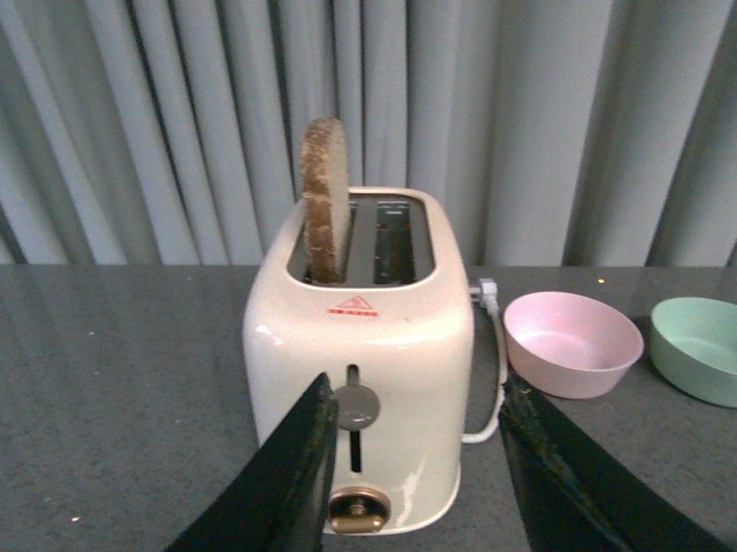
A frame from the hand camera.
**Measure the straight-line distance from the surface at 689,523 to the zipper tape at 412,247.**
not in view

**Compared with the surface at 635,82, is the toaster farther from the camera? Write 1 for yes and 0 for no.**
0

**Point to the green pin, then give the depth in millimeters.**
not in the image

**The surface at 91,36 is how far from the camera?**
about 483 millimetres

